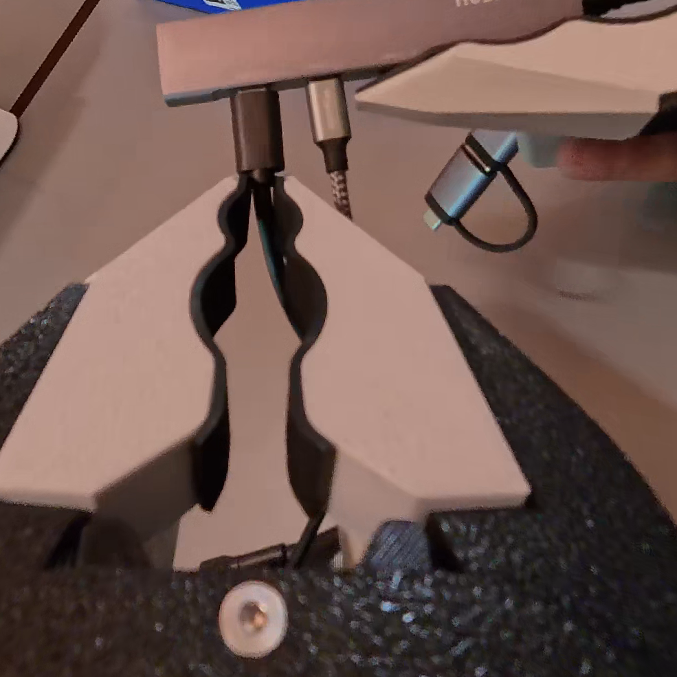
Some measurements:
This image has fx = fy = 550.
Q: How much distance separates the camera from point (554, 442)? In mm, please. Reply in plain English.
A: Point (554, 442) sits 79 mm from the camera.
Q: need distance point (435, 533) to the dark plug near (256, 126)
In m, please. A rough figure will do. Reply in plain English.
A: The actual distance between point (435, 533) and the dark plug near (256, 126) is close to 0.10 m.
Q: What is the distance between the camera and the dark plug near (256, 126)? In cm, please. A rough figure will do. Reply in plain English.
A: From the viewpoint of this photo, the dark plug near (256, 126) is 13 cm away.
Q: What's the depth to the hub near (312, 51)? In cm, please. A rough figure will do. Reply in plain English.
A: The hub near (312, 51) appears at a camera distance of 13 cm.
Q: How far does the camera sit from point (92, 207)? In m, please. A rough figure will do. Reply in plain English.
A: In camera coordinates, point (92, 207) has a depth of 0.34 m.
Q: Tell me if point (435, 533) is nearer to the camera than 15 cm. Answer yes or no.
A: yes
